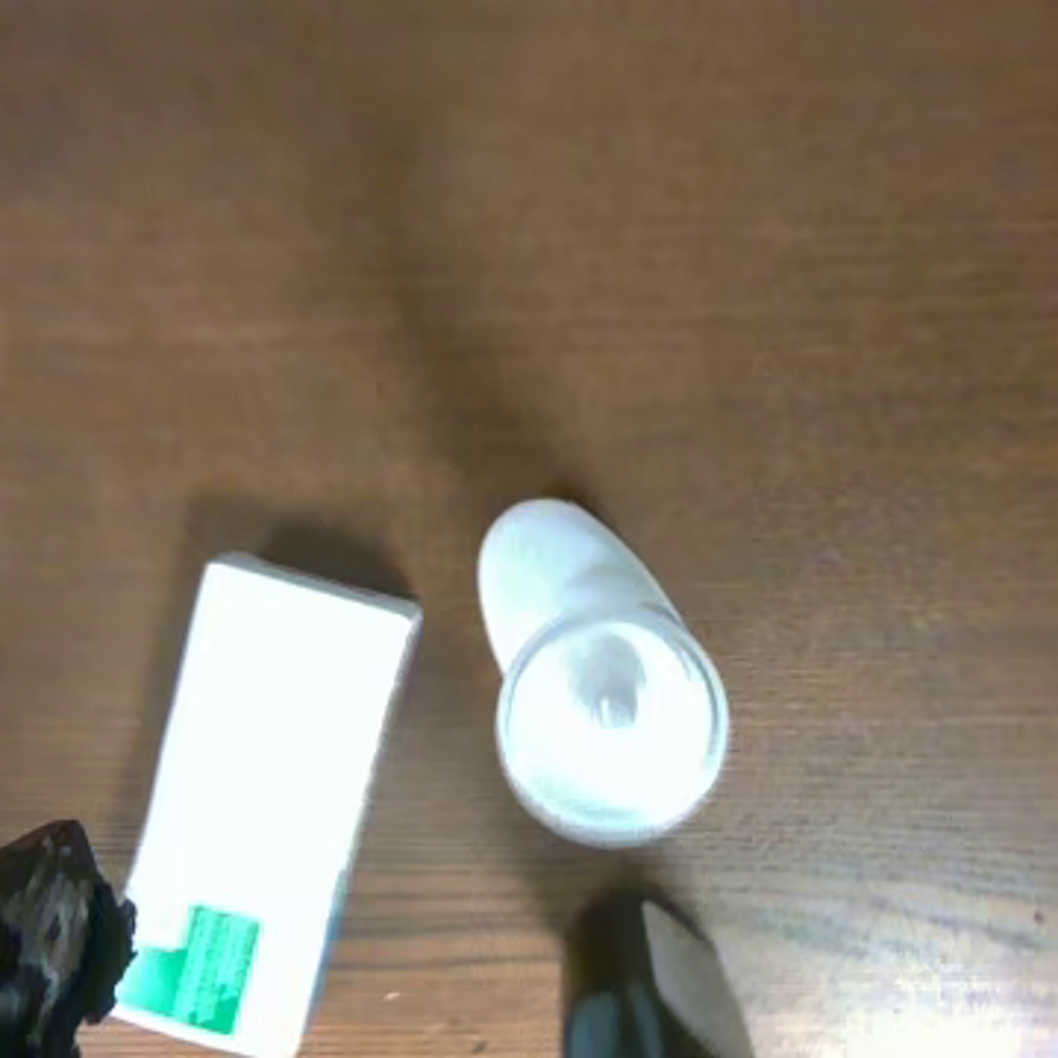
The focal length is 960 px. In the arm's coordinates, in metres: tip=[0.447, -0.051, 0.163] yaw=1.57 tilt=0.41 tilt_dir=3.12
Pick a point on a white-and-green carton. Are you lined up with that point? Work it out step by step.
White-and-green carton: pixel (263, 800)
Where the gripper would land: (553, 642)
Error right in the picture ≈ -0.073 m
Error up in the picture ≈ -0.037 m
Picture right, in the arm's axes = (cos(yaw), sin(yaw)) = (cos(1.57), sin(1.57)) = (0.001, 1.000)
Picture up, in the arm's axes = (-sin(yaw), cos(yaw)) = (-1.000, 0.001)
Move = error right × picture right + error up × picture up = -0.073 × (0.001, 1.000) + (-0.037) × (-1.000, 0.001) = (0.037, -0.073) m
Target = tip + move = (0.447, -0.051) + (0.037, -0.073) = (0.484, -0.124) m
Length of the move = √(0.037² + (-0.073)²) = 0.082 m
Lined up (within 0.02 m)? 0.082 ≥ 0.02, so no
